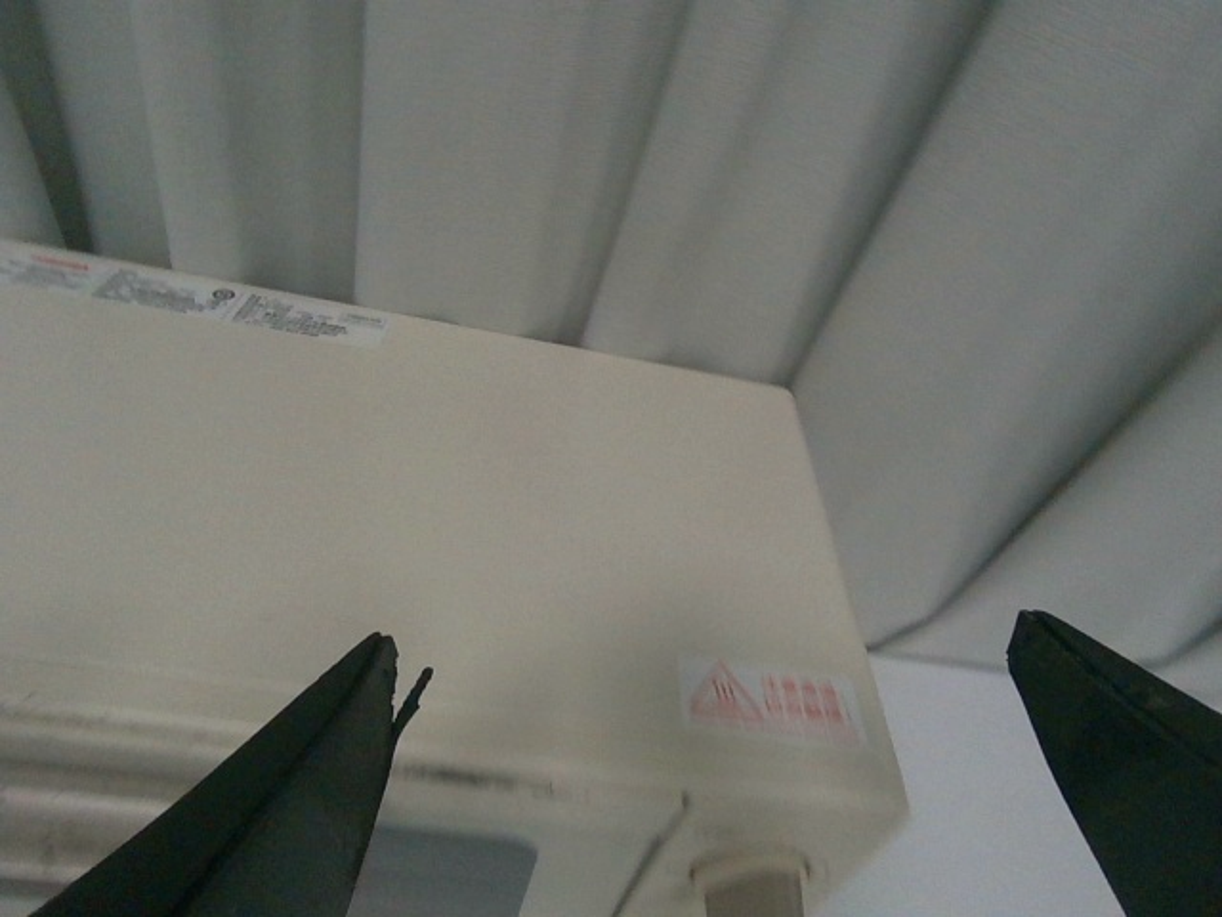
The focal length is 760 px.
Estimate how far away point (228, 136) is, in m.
0.28
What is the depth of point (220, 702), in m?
0.18
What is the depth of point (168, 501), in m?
0.23
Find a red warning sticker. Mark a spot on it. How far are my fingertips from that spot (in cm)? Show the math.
Where the fingertips would meet: at (671, 638), depth ≈ 10.0 cm
Red warning sticker: at (774, 696), depth ≈ 22.1 cm
Ahead = object depth - fingertip depth = 22.1 - 10.0 = 12.1 cm
Right of the fingertips ≈ 3.9 cm
Down from the fingertips ≈ 4.4 cm
Total distance = sqrt(ahead^2 + right^2 + down^2) = sqrt(12.1^2 + 3.9^2 + 4.4^2) = 13.5 cm
